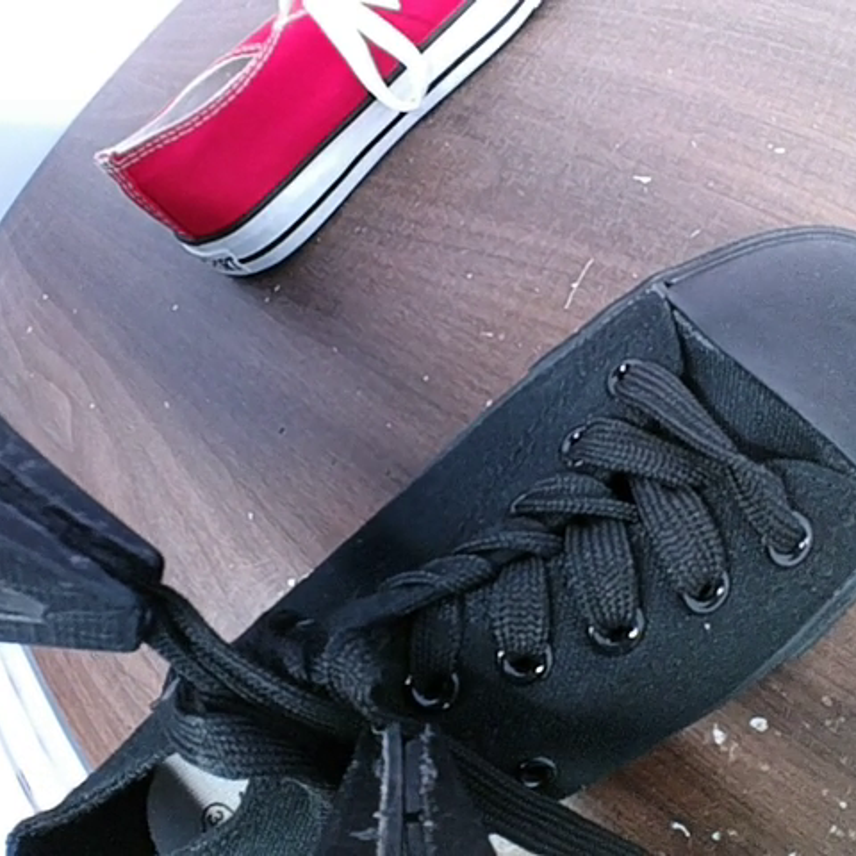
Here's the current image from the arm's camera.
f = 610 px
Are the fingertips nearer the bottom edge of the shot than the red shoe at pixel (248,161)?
Yes.
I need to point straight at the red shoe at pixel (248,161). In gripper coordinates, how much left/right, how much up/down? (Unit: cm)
It's 5.3 cm left and 9.3 cm up in the gripper's frame.
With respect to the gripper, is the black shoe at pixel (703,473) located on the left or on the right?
Easy: right.
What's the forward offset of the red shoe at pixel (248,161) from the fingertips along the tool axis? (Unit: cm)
Estimated 15.3 cm.
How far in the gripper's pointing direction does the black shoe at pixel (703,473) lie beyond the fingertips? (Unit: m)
About 0.020 m, forward only.
